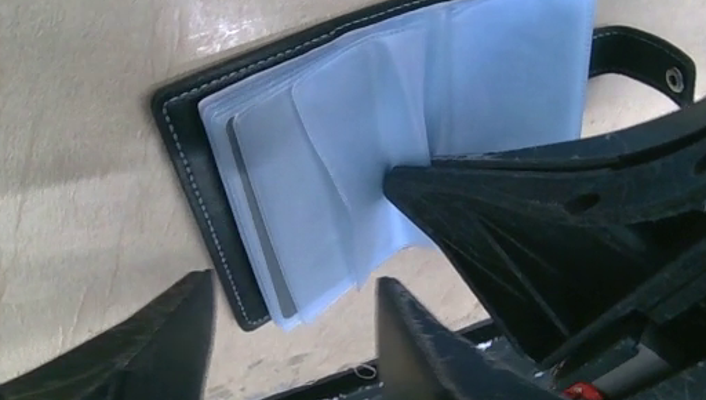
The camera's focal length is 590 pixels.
Is it the point at column 290, row 175 or the point at column 182, row 88 that's closer to the camera? the point at column 182, row 88
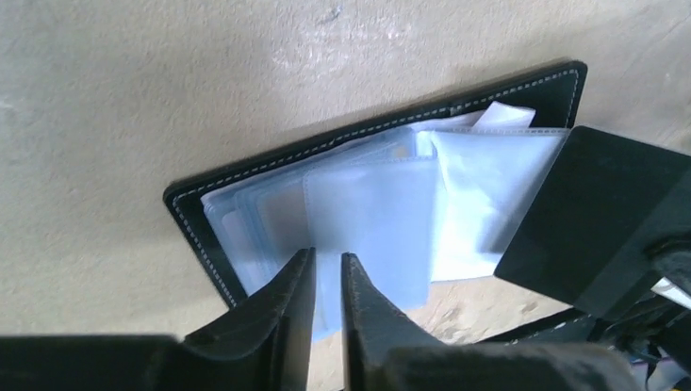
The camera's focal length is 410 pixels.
Is it the point at column 664, row 323 or the point at column 348, row 15 that's closer to the camera? the point at column 348, row 15
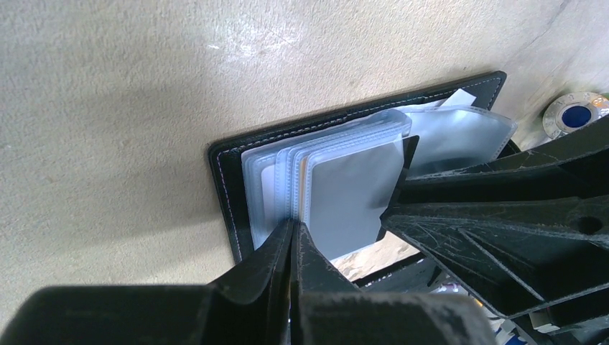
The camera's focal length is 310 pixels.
Is it the point at column 593, row 306 or the point at column 560, row 99 that's closer to the camera? the point at column 593, row 306
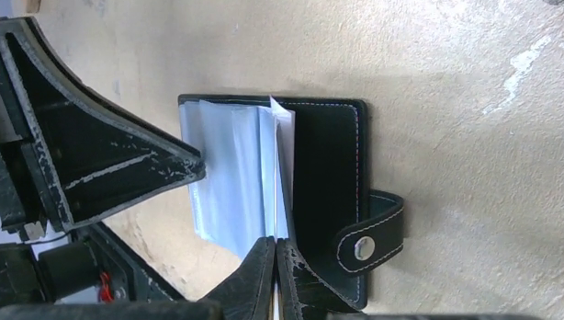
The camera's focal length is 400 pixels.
Is it the point at column 553, row 242 or the point at column 79, row 157 that's closer to the camera? the point at column 553, row 242
